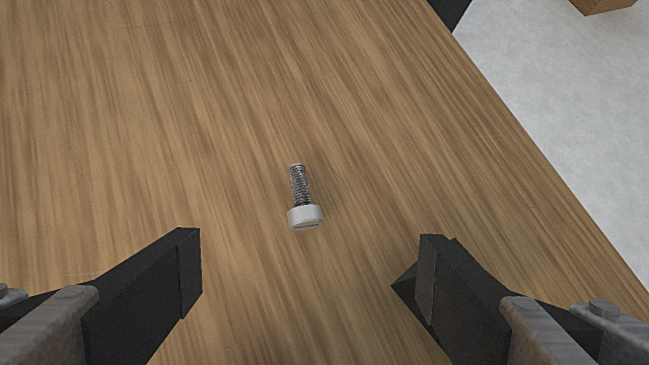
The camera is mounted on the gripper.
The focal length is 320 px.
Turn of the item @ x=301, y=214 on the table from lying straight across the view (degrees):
79
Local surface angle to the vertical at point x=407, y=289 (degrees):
0
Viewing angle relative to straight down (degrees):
27
